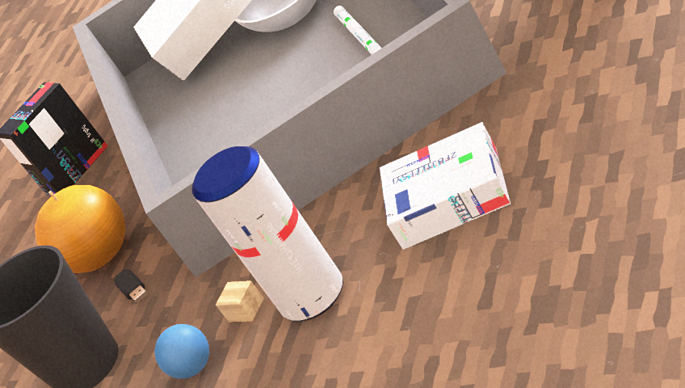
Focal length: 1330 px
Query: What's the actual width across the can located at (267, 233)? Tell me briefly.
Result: About 0.052 m, judging by the image.
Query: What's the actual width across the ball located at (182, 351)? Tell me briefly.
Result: About 0.039 m, judging by the image.
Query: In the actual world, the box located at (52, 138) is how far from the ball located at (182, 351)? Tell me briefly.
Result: About 0.377 m apart.
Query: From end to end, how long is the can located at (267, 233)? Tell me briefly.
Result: 0.139 m or so.
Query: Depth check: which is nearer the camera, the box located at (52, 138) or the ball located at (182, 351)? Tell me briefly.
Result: Looks like the ball.
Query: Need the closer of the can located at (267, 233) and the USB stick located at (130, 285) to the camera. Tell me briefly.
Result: The can, I think.
